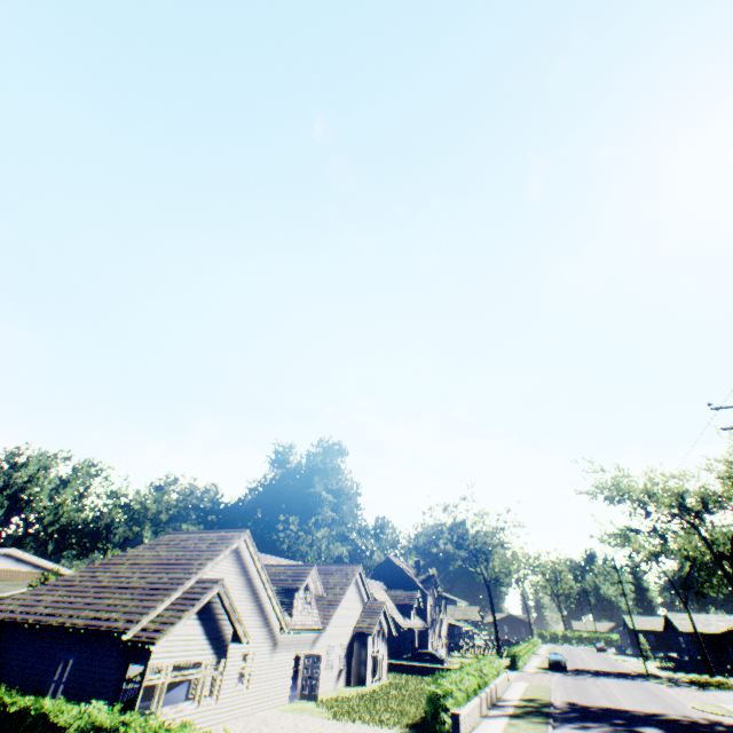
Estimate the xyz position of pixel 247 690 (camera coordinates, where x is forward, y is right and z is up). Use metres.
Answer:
(18.30, -5.92, -16.15)

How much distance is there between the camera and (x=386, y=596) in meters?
43.1

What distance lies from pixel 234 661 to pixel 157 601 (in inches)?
243

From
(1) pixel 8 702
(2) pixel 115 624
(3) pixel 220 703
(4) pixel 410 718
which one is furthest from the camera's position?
(4) pixel 410 718

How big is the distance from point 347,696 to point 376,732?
8026 millimetres

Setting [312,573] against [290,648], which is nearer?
[290,648]

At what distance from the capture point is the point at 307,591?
25234 mm

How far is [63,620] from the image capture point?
1486 cm

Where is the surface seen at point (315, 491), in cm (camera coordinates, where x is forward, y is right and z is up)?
(7062, -982, -2417)

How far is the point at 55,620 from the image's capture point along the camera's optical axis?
14984mm

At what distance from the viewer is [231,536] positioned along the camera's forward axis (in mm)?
19281

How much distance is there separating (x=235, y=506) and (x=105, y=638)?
69.2 metres

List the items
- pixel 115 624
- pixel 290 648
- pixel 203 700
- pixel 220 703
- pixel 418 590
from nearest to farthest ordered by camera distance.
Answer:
pixel 115 624 < pixel 203 700 < pixel 220 703 < pixel 290 648 < pixel 418 590

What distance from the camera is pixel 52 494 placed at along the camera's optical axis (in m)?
70.8

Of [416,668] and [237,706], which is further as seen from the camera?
[416,668]

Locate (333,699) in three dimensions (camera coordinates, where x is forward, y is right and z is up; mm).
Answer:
(22047, -1964, -20014)

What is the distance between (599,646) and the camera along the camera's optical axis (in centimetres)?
7675

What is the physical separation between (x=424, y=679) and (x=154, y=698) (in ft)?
72.8

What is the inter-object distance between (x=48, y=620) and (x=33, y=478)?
6668 cm

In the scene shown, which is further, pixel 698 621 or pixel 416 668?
pixel 698 621

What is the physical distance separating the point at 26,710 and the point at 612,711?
30.4 meters

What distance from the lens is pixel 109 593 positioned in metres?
16.2

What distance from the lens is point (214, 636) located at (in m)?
15.8
